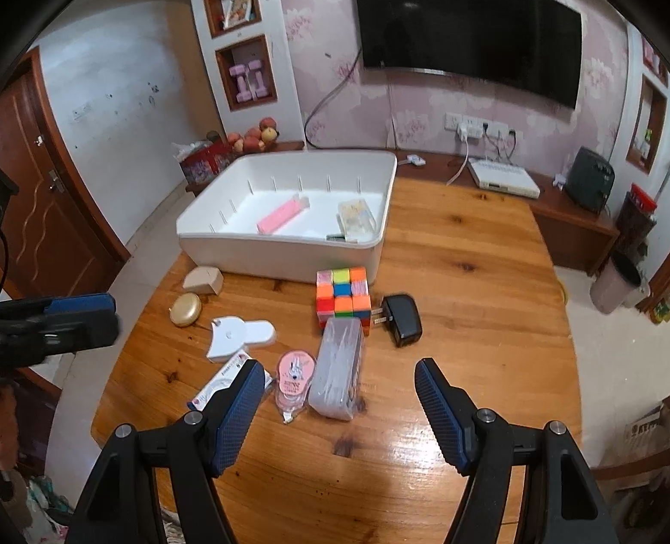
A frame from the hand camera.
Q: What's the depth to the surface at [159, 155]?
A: ~177.3 centimeters.
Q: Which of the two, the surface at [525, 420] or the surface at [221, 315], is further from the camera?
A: The surface at [221, 315].
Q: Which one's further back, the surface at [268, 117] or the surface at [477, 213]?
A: The surface at [268, 117].
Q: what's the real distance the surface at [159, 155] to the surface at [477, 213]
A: ~241.5 centimeters.
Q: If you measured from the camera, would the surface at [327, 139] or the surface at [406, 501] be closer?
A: The surface at [406, 501].
